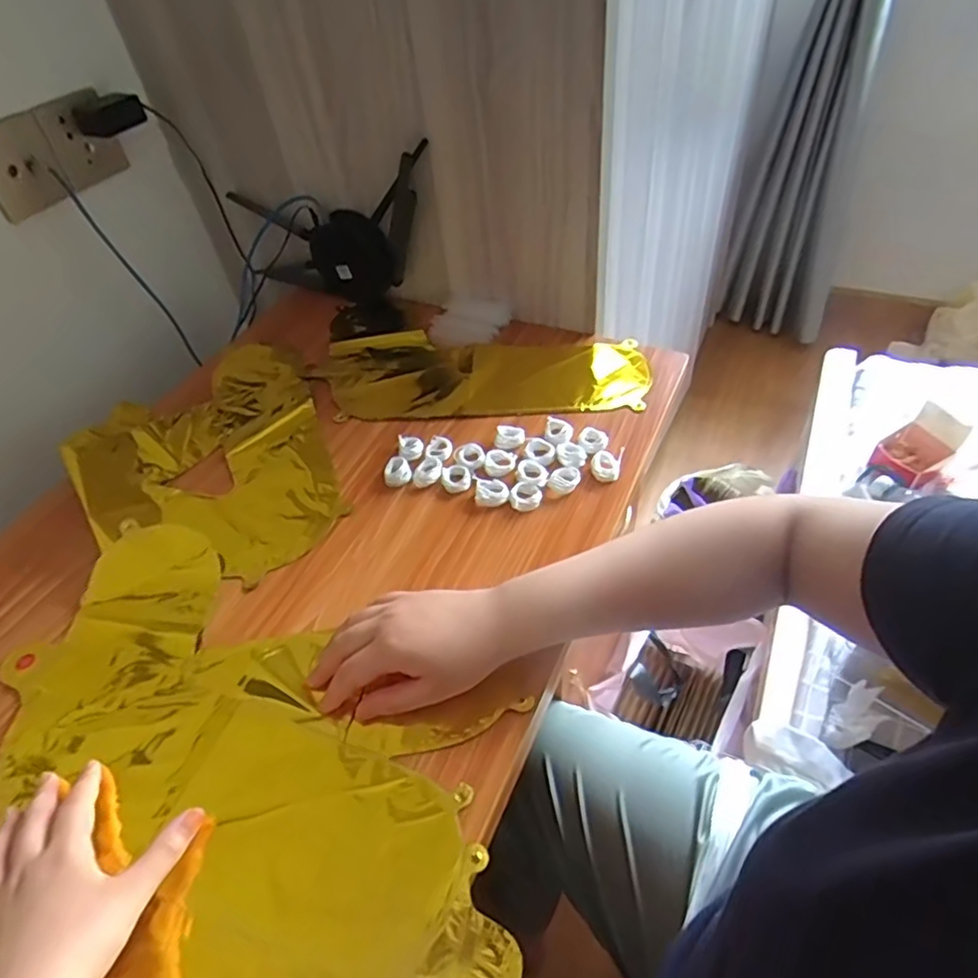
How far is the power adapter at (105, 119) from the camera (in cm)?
74.2
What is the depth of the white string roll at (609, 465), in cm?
60.6
